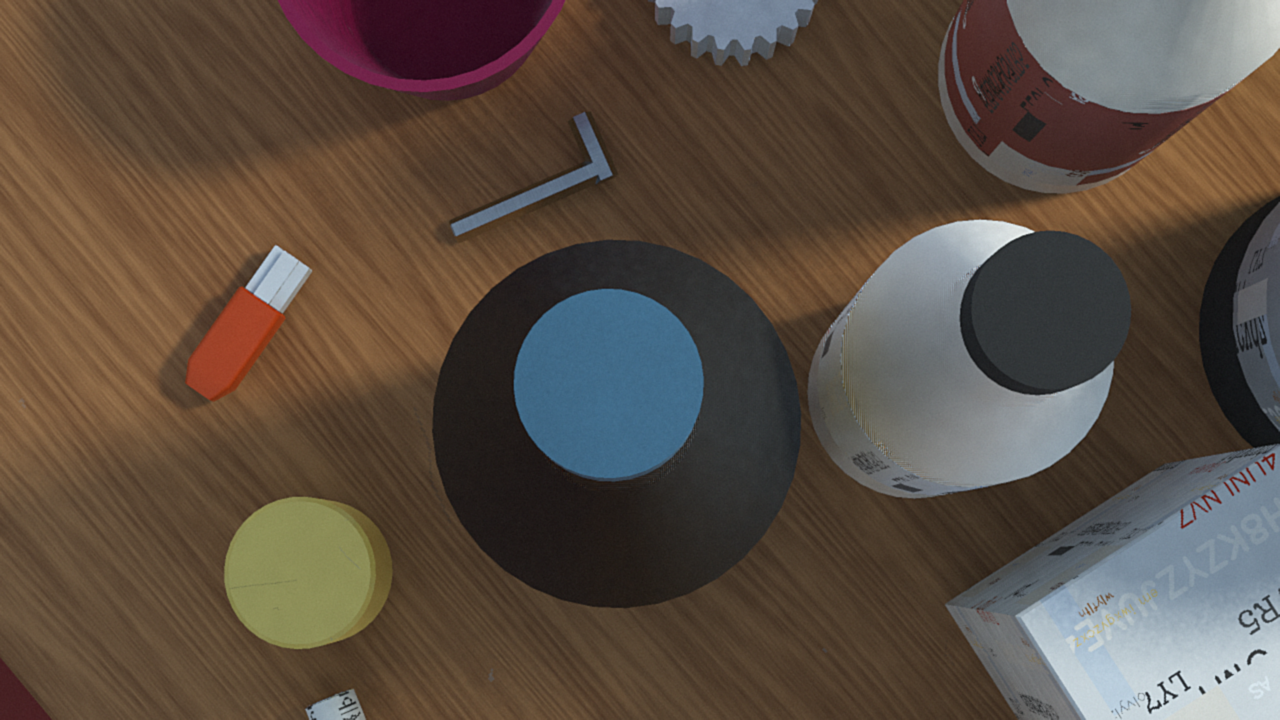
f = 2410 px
what depth is point x=247, y=365 at
A: 27 in B: 49 in C: 14 in D: 90 in
Answer: A: 27 in
what depth is the cylinder at x=307, y=572 at
A: 48 in B: 25 in
Answer: B: 25 in
what depth is the hex key at x=545, y=188 at
A: 39 in B: 27 in C: 13 in D: 19 in
Answer: B: 27 in
what depth is point x=1256, y=269 at
A: 44 in B: 25 in
Answer: B: 25 in
